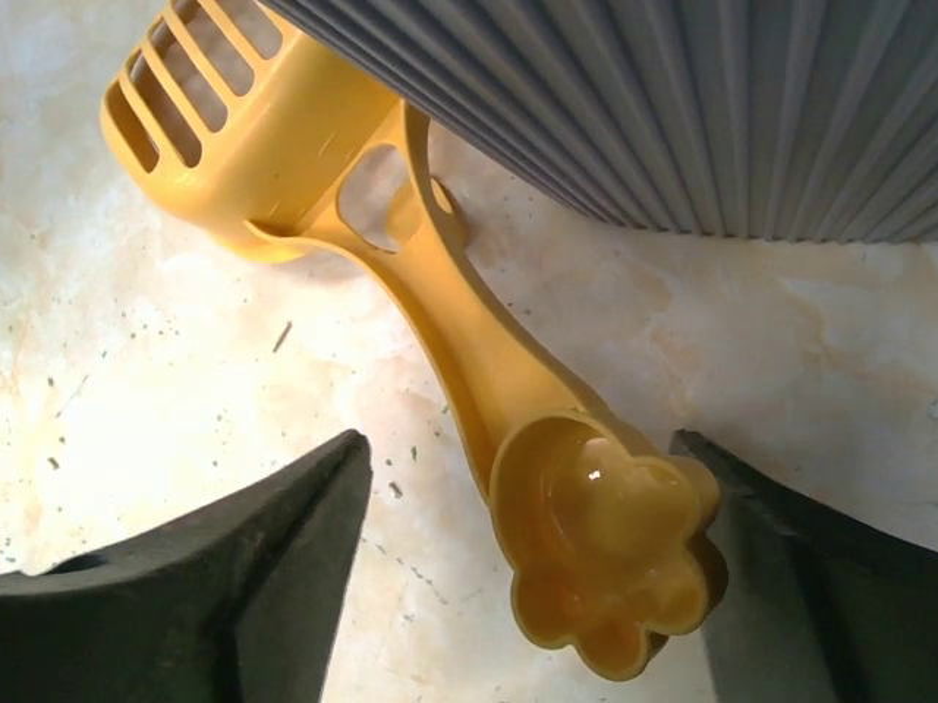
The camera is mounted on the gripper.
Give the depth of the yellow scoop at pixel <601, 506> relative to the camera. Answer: 10.5 cm
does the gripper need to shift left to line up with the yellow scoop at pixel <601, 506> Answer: Nope
